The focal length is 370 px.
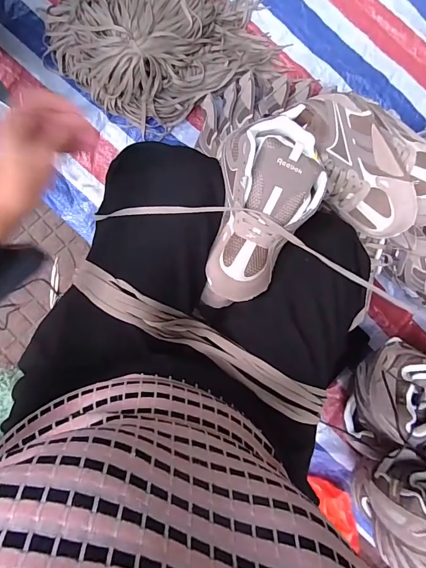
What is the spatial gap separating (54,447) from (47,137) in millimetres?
260

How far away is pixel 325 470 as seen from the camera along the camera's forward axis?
86.8 cm

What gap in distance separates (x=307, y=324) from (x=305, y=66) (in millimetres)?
616

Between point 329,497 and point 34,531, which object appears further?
point 329,497

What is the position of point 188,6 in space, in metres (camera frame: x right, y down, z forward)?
(-0.047, -0.534, 0.641)

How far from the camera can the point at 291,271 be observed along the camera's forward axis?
48.8 centimetres

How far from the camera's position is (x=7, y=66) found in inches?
28.77

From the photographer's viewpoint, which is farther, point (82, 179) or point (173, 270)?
point (82, 179)

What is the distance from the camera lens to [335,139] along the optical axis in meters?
0.484

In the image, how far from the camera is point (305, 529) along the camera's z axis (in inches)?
10.17

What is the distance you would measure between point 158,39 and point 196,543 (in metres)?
0.706

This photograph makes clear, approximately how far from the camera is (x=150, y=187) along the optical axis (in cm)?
45.5

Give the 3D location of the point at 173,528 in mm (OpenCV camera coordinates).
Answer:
(-23, 134, 225)

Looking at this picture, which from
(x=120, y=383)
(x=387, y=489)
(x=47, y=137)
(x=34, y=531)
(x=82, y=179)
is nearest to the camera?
(x=34, y=531)

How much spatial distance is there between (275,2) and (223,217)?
0.617 m

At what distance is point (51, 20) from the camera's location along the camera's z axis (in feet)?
2.219

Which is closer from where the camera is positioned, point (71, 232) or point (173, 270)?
point (173, 270)

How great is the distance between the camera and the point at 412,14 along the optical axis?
29.65 inches

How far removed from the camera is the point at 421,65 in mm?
788

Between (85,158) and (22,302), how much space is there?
1.100 feet

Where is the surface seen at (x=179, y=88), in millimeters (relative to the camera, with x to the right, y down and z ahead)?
(-69, -398, 699)

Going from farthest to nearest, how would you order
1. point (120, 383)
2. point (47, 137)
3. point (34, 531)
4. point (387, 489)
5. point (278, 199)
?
point (387, 489), point (278, 199), point (120, 383), point (47, 137), point (34, 531)

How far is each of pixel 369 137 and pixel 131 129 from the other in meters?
0.507
